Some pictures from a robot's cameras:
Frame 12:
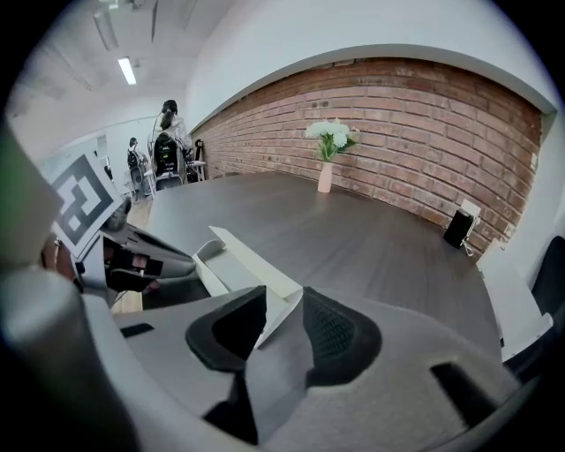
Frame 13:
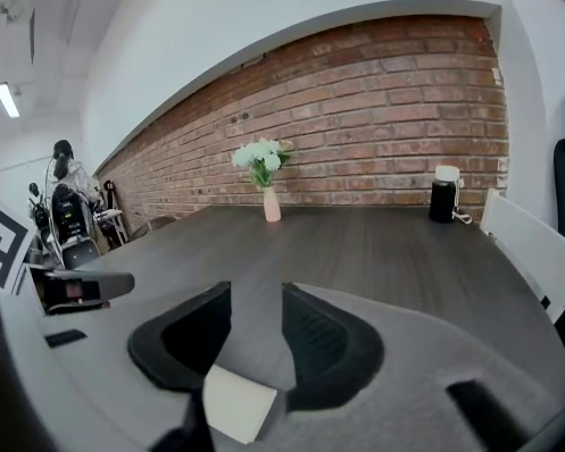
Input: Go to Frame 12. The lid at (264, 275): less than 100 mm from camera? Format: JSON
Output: {"estimate": false}
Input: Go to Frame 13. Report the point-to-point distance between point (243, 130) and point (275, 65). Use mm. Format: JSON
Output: {"estimate_mm": 325}
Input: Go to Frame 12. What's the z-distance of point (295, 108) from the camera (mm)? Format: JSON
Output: {"estimate_mm": 702}
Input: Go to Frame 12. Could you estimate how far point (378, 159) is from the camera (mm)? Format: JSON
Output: {"estimate_mm": 494}
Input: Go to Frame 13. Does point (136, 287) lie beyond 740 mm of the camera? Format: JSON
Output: {"estimate": false}
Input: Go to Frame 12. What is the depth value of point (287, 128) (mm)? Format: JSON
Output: {"estimate_mm": 796}
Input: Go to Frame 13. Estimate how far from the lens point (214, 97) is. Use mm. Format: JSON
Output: {"estimate_mm": 680}
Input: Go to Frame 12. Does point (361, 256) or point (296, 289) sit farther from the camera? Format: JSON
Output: {"estimate": "point (361, 256)"}
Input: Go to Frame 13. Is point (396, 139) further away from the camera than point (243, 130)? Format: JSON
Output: {"estimate": false}
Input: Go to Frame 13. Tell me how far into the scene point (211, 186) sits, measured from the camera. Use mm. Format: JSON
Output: {"estimate_mm": 946}
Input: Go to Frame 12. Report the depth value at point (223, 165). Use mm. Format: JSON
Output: {"estimate_mm": 1793}
